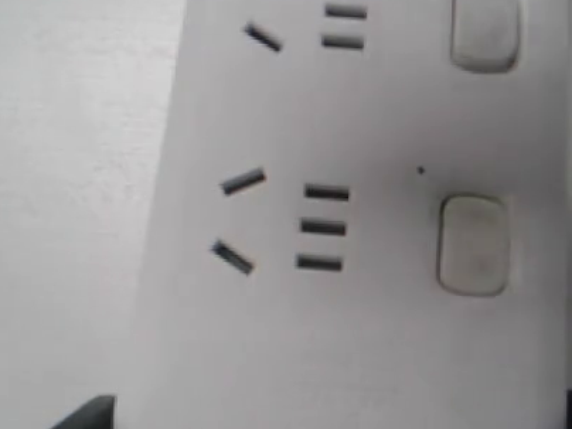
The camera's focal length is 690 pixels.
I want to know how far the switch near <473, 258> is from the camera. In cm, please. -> 11.0 cm
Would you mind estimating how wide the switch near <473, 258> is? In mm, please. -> 11 mm
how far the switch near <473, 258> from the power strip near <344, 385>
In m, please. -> 0.029 m
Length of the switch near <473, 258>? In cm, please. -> 1.6 cm
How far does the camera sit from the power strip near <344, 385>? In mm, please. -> 104 mm
